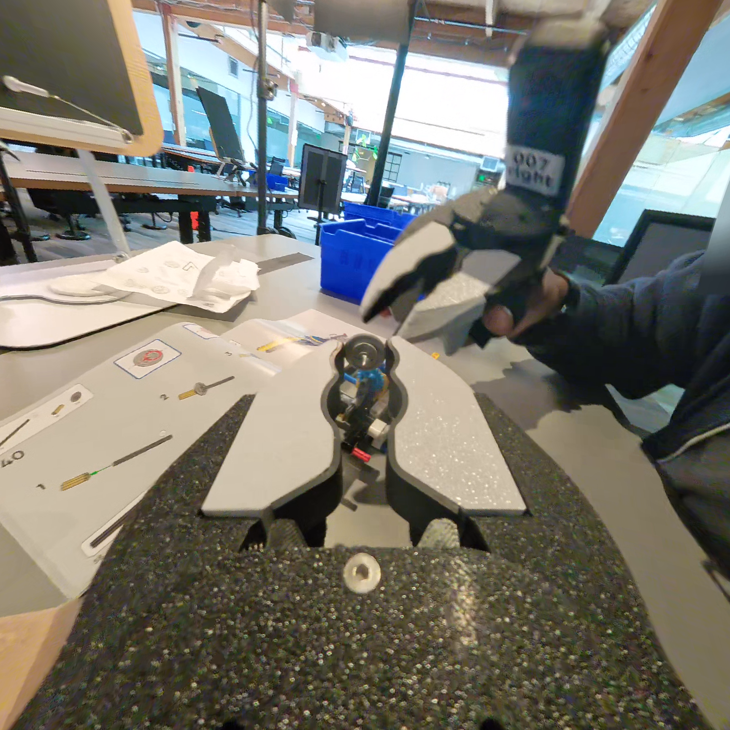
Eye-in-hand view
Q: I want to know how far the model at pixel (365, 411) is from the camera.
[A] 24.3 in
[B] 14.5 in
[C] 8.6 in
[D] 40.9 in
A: C
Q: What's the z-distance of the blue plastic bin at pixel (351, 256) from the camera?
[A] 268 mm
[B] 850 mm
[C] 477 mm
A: C
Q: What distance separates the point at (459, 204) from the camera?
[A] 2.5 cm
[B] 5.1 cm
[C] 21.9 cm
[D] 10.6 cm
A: C
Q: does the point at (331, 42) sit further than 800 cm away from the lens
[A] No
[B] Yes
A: A
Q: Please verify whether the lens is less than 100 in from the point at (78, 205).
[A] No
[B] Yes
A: B
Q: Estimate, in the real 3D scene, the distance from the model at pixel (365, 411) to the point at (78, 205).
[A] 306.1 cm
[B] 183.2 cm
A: B
